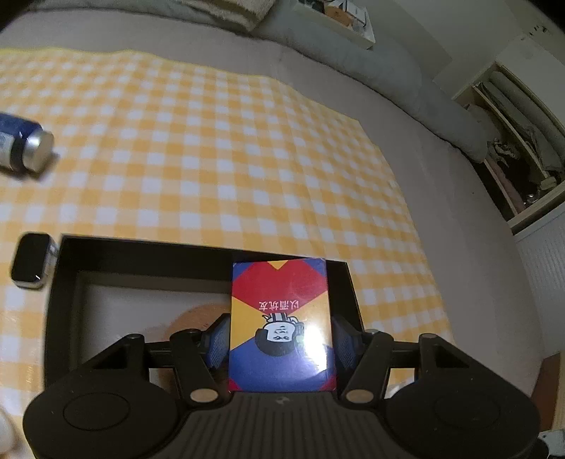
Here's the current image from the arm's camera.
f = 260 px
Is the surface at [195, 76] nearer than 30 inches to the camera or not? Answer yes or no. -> Yes
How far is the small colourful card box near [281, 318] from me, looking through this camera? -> 5.3 inches
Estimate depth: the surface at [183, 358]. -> 3.1 inches
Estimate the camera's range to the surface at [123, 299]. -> 6.5 inches
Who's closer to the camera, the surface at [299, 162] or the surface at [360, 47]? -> The surface at [299, 162]
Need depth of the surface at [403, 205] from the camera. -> 17.8 inches
